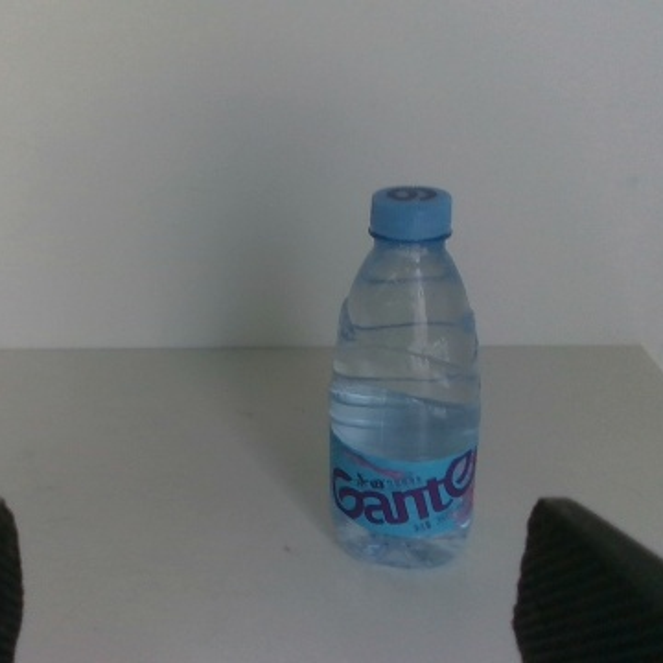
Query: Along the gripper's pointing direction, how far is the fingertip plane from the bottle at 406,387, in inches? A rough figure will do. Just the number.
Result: 8
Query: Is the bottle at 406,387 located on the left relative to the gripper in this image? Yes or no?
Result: no
